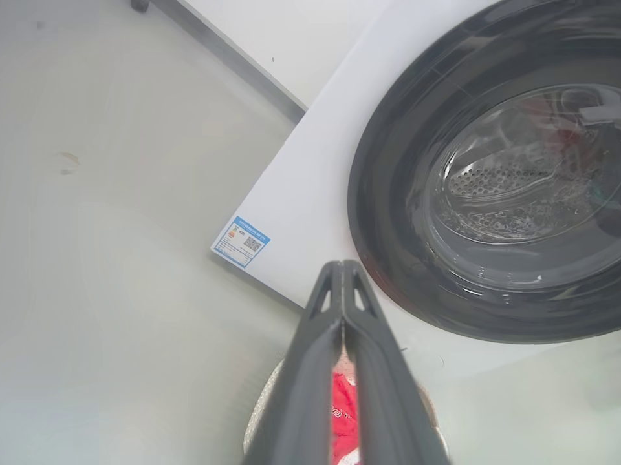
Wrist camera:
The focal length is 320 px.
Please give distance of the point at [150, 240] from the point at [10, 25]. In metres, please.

0.592 m.

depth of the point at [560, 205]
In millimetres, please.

395 mm.

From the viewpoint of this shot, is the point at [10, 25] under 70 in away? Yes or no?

Yes.

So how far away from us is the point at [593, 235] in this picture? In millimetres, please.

390 mm.

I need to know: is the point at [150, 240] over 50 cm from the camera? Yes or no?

Yes.

